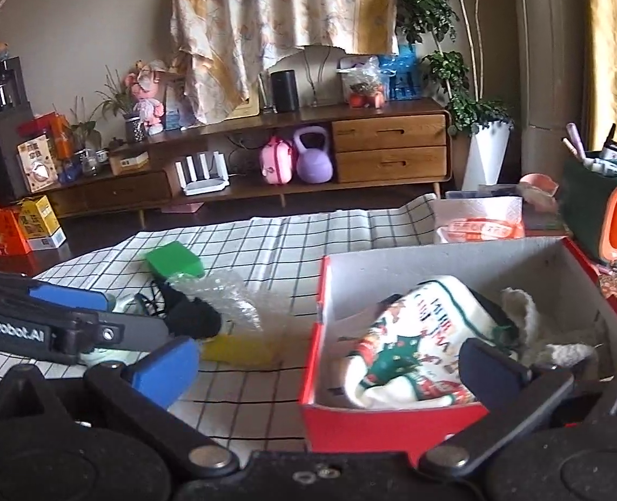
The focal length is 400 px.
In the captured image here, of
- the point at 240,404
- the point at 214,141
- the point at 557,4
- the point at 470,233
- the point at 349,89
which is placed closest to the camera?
the point at 240,404

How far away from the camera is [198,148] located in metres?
1.997

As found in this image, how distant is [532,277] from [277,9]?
5.809 feet

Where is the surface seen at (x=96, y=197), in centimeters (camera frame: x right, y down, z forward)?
(-119.6, -29.5, 204.0)

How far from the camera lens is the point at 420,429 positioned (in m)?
0.245

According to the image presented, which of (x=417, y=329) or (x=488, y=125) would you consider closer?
(x=417, y=329)

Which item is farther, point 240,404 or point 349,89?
point 349,89

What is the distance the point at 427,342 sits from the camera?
34.3cm

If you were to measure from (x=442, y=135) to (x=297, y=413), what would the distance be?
1.564 meters

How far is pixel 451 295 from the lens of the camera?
36.2 cm

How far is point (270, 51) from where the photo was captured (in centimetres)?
174.6

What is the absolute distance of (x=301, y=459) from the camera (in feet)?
0.187

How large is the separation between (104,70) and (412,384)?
8.036 feet

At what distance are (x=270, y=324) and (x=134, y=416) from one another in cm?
44.3

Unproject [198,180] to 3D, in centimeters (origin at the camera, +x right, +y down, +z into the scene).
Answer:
(-59.2, -37.4, 207.9)

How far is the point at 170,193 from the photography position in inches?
78.06

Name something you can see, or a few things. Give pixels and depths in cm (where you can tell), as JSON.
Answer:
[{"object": "red cardboard box", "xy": [393, 416], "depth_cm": 23.9}, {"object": "Christmas-print cloth bag", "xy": [408, 343], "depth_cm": 33.8}, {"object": "grey-white fluffy cloth", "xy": [549, 338]}, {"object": "tissue pack", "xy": [478, 218], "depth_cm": 49.8}, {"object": "green sponge", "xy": [174, 259], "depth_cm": 63.6}]

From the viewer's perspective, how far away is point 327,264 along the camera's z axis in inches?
16.50
